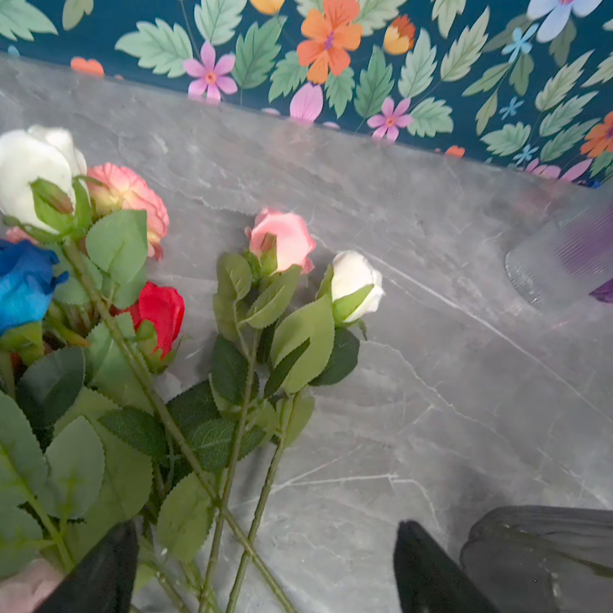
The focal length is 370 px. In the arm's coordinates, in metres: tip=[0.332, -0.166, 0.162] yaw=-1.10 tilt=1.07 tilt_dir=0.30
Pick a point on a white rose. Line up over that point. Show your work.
White rose: at (29, 154)
Going straight down, the gripper lands at: (199, 570)
Gap right in the image ≈ -0.115 m
Gap up in the image ≈ 0.172 m
Image right, in the arm's axes = (cos(yaw), sin(yaw)) = (cos(-1.10), sin(-1.10)) = (0.454, -0.891)
Image up, in the arm's axes = (-sin(yaw), cos(yaw)) = (0.891, 0.454)
Move = gap right × image right + gap up × image up = -0.115 × (0.454, -0.891) + 0.172 × (0.891, 0.454) = (0.101, 0.181) m
New position = tip + move = (0.332, -0.166) + (0.101, 0.181) = (0.433, 0.015) m
Distance to move = √(0.101² + 0.181²) = 0.207 m
Lined up to begin with (within 0.02 m)? 0.207 ≥ 0.02, so no
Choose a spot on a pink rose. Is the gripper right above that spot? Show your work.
Pink rose: at (285, 225)
Going straight down, the gripper lands at: (199, 570)
Gap right in the image ≈ 0.044 m
Gap up in the image ≈ 0.218 m
Image right, in the arm's axes = (cos(yaw), sin(yaw)) = (cos(-1.10), sin(-1.10)) = (0.454, -0.891)
Image up, in the arm's axes = (-sin(yaw), cos(yaw)) = (0.891, 0.454)
Move = gap right × image right + gap up × image up = 0.044 × (0.454, -0.891) + 0.218 × (0.891, 0.454) = (0.214, 0.060) m
New position = tip + move = (0.332, -0.166) + (0.214, 0.060) = (0.546, -0.106) m
Distance to move = √(0.214² + 0.060²) = 0.222 m
Lined up (within 0.02 m)? 0.222 ≥ 0.02, so no
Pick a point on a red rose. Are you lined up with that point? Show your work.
Red rose: at (161, 305)
Going straight down, the gripper lands at: (199, 570)
Gap right in the image ≈ -0.039 m
Gap up in the image ≈ 0.130 m
Image right, in the arm's axes = (cos(yaw), sin(yaw)) = (cos(-1.10), sin(-1.10)) = (0.454, -0.891)
Image up, in the arm's axes = (-sin(yaw), cos(yaw)) = (0.891, 0.454)
Move = gap right × image right + gap up × image up = -0.039 × (0.454, -0.891) + 0.130 × (0.891, 0.454) = (0.098, 0.094) m
New position = tip + move = (0.332, -0.166) + (0.098, 0.094) = (0.430, -0.072) m
Distance to move = √(0.098² + 0.094²) = 0.136 m
Lined up (within 0.02 m)? 0.136 ≥ 0.02, so no
